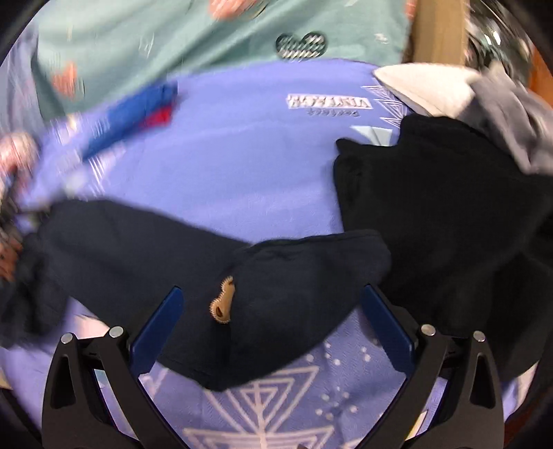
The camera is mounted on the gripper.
- Which is nearer to us in this shot, the point at (186, 139) or the point at (307, 407)?
- The point at (307, 407).
- Check whether the distance from the camera to the point at (273, 284) is below 8 centimetres. (yes/no)
- No.
- Quick check: how far is the point at (273, 284) from the point at (321, 283)? Round it. Say it as you would aloud.
- Three centimetres.
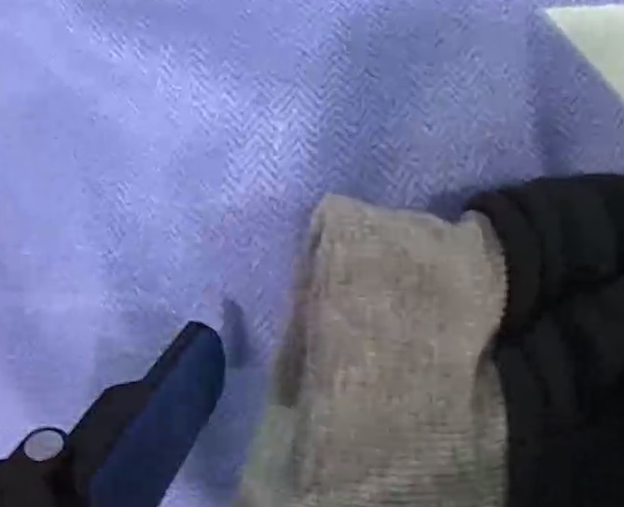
- Which is nearer to us in this shot, the point at (32, 20) or the point at (489, 472)?
- The point at (489, 472).
- Check whether the distance from the camera to the point at (240, 157) is below 6 centimetres. (yes/no)
- No.
- Quick check: how far is the point at (70, 197) from the point at (489, 472)? Round it. Say it as you would aloud.
- Eleven centimetres.
